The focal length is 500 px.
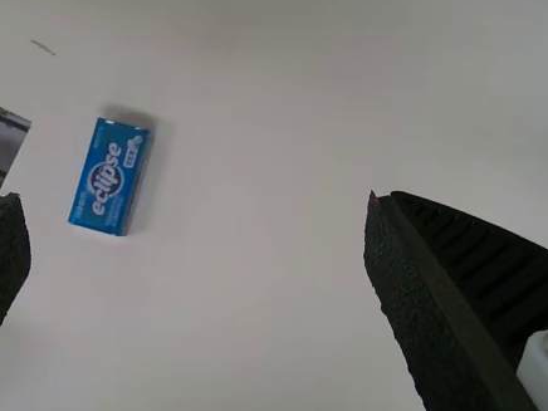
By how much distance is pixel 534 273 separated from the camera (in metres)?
0.085

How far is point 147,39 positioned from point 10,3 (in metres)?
0.114

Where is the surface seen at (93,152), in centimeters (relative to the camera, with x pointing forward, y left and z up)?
(33.4, 12.6, 3.7)

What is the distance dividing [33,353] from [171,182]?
157 mm

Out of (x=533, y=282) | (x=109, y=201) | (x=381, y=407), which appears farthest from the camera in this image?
(x=381, y=407)

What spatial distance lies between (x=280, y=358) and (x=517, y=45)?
0.951 ft

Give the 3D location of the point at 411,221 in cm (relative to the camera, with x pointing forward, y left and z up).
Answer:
(10.3, -2.8, -0.3)

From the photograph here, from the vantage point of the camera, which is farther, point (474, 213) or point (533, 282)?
point (474, 213)

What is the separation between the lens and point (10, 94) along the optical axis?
35.6 cm

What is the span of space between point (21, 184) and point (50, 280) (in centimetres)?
7.5

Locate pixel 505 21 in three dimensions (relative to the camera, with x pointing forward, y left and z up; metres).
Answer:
(0.379, -0.175, 0.139)

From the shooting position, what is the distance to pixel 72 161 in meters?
0.355

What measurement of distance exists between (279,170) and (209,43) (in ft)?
0.364

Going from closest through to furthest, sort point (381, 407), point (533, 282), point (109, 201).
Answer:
1. point (533, 282)
2. point (109, 201)
3. point (381, 407)

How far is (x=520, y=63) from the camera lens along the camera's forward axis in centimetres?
37.7

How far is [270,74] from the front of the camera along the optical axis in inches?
14.46

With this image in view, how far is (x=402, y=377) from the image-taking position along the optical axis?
35.7 centimetres

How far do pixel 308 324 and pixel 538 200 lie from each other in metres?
0.189

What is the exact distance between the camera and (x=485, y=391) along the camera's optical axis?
2.63 inches

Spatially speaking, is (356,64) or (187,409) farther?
(356,64)

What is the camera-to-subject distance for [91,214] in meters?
0.332

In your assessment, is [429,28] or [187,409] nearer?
[187,409]

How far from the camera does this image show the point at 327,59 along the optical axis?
1.215ft
